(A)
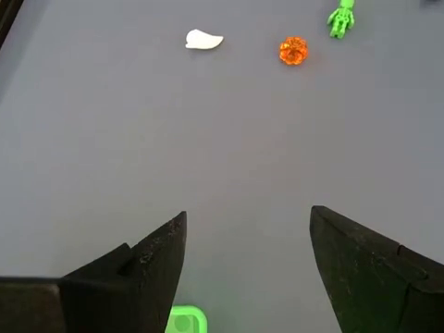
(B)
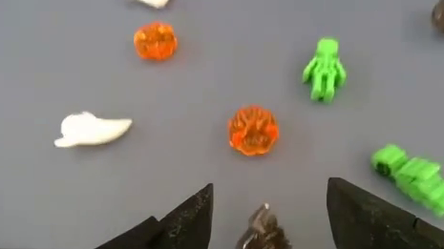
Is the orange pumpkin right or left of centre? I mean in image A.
right
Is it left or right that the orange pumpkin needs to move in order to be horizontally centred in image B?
right
